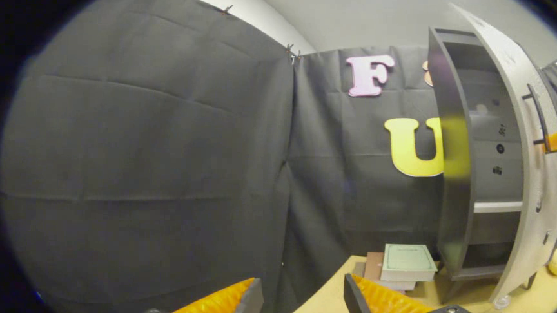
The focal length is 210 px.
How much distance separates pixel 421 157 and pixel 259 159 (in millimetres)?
785

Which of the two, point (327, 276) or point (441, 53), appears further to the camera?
point (327, 276)

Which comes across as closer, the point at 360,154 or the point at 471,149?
the point at 471,149

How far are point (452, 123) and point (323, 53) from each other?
1048 mm

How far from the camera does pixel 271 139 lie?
3.446 feet

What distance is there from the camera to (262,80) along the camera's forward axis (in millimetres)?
1045

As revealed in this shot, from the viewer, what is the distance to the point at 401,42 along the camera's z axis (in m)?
2.011

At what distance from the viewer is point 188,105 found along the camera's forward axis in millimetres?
684

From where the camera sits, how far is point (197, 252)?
628mm

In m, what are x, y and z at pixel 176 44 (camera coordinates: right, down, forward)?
(-0.412, -0.505, 0.622)

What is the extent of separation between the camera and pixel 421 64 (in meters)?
0.899

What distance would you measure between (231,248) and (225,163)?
1.285 ft

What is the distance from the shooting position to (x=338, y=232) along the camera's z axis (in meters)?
0.958

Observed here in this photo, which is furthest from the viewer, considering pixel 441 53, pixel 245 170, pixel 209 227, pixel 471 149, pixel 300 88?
pixel 300 88

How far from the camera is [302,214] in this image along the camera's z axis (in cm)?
104.1

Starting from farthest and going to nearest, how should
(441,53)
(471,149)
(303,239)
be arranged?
1. (303,239)
2. (441,53)
3. (471,149)

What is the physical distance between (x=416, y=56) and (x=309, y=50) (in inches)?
71.03

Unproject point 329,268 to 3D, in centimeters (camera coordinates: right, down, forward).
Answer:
(26.9, 70.0, 94.7)

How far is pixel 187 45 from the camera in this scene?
66.7 cm

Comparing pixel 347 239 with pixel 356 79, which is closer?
pixel 347 239

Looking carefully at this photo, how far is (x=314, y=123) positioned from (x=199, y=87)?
65.1 cm

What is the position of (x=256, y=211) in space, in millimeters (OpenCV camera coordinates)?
(-104, 278, 890)

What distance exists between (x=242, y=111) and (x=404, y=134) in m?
0.790
